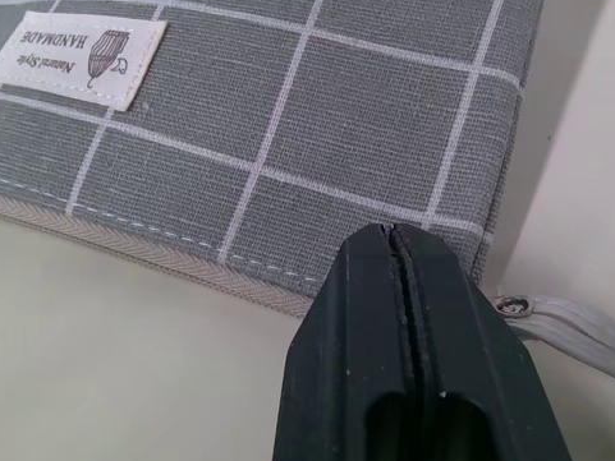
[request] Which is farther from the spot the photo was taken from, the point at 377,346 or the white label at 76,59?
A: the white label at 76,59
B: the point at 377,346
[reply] A
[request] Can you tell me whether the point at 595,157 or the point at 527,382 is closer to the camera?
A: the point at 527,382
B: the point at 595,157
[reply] A
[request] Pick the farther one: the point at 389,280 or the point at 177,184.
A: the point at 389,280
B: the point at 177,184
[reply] B
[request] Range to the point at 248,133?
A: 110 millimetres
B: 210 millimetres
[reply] A
